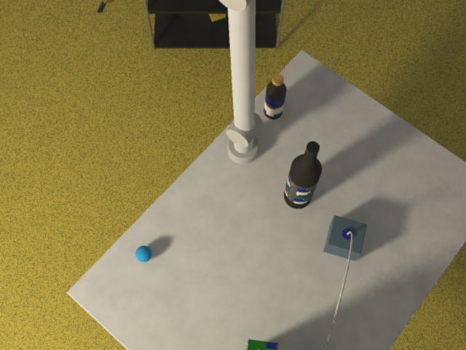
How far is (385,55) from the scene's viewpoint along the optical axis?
256.2 centimetres

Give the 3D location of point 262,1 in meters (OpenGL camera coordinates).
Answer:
(0.120, 0.706, -2.358)

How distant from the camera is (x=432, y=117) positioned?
96.12 inches

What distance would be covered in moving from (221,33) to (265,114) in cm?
102.4

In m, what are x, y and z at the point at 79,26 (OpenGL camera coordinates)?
(-0.691, 0.668, -2.602)

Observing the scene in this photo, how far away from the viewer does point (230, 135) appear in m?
1.50

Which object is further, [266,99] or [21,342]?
[21,342]

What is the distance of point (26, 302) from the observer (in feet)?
6.92

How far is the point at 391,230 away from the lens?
1.54 metres

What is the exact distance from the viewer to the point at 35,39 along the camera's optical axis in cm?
257.0

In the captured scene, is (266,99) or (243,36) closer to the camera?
(243,36)

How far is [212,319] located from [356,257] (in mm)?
398

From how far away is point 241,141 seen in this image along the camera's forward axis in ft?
4.89

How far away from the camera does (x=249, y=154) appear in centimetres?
158.6

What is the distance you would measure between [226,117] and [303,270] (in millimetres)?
1072

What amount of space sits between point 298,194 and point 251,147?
0.20m

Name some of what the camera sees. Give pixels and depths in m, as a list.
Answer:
- bottle (274,98): 1.563 m
